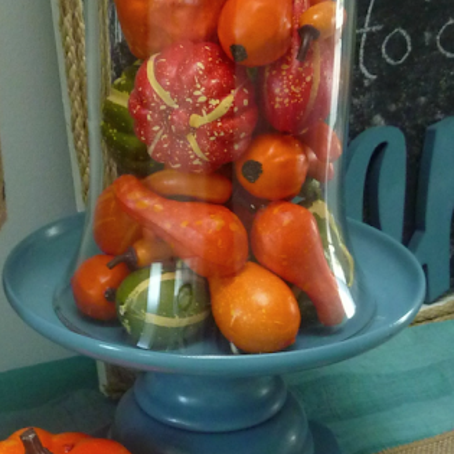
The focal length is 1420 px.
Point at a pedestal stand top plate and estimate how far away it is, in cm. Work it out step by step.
Position in the image: (208, 355)
Opposite edges: (9, 300), (412, 314)
Apparent size = √((412 - 9)² + (314 - 300)²) = 403 px
Real size ≈ 24.3 cm
Depth = focal length × real size / apparent size = 1420 × 24.3 / 403 = 85.6 cm
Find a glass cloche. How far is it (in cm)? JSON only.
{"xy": [219, 108], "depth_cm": 79.2}
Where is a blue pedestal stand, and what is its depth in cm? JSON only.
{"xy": [224, 405], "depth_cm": 85.4}
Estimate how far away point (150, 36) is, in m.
0.819
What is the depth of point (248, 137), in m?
0.806
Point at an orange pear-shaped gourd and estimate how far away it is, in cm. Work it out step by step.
Position in the image: (188, 228)
Opposite edges: (113, 185), (245, 261)
Apparent size = √((245 - 113)² + (261 - 185)²) = 152 px
Real size ≈ 8.6 cm
Depth = focal length × real size / apparent size = 1420 × 8.6 / 152 = 80.3 cm
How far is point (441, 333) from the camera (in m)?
1.094
